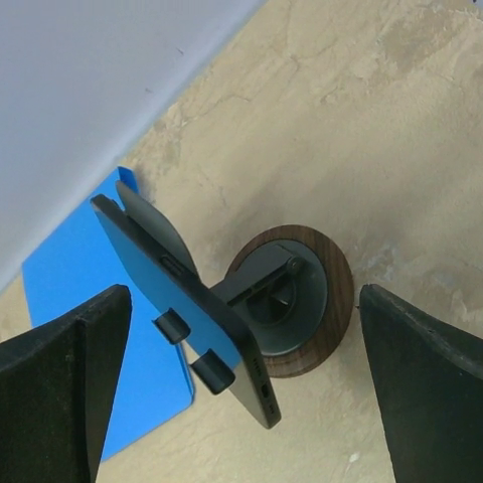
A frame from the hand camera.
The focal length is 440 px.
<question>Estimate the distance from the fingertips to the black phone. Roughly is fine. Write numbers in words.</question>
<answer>Two centimetres.</answer>
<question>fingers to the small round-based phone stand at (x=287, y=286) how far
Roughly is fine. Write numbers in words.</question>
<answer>Eleven centimetres.</answer>
